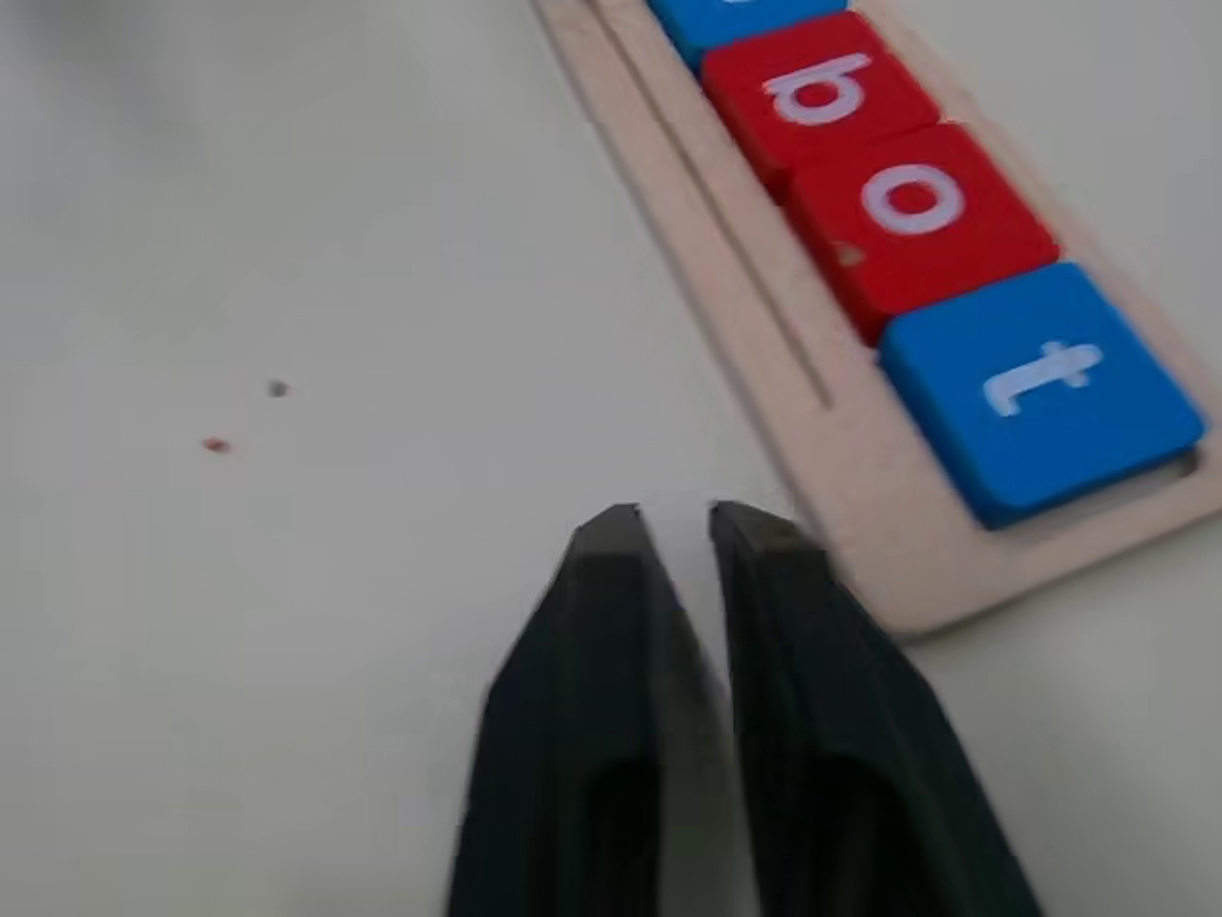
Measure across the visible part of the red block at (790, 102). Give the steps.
Physical size ≈ 3.2 cm
Endpoints: (732, 131), (890, 54)
Size in pixels = √((890 − 732)² + (131 − 54)²) = 176 px
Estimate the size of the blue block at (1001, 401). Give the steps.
Physical size ≈ 3.4 cm
Endpoints: (924, 432), (1143, 346)
Size in pixels = √((1143 − 924)² + (432 − 346)²) = 235 px
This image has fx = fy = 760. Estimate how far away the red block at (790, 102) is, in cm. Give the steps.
Depth = focal length × physical size ÷ size in pixels = 760 × 3.2 ÷ 176 = 13.8 cm
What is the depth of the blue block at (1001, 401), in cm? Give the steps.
Depth = focal length × physical size ÷ size in pixels = 760 × 3.4 ÷ 235 = 11.0 cm
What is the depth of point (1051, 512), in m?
0.102
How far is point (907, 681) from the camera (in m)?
0.067
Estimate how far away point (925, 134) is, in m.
0.125
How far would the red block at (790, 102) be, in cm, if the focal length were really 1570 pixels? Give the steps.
Depth = focal length × physical size ÷ size in pixels = 1570 × 3.2 ÷ 176 = 28.5 cm
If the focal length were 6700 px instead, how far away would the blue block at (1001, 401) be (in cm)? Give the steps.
Depth = focal length × physical size ÷ size in pixels = 6700 × 3.4 ÷ 235 = 96.9 cm
